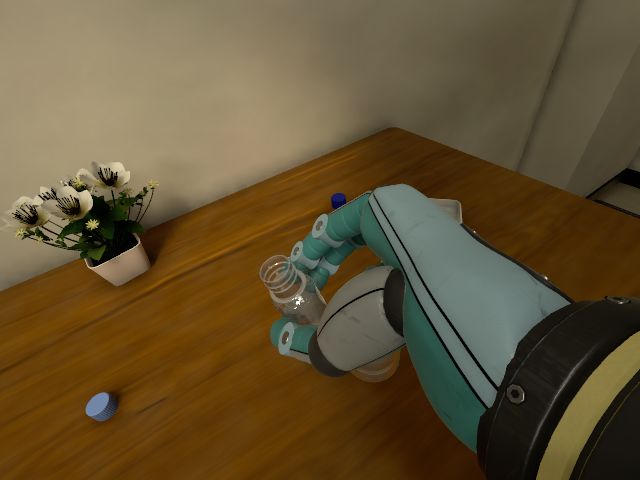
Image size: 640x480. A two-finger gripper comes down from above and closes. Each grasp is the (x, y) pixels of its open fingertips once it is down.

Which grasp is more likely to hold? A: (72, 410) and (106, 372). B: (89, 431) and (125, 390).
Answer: B

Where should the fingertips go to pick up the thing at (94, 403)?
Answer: [[86, 431], [122, 387]]

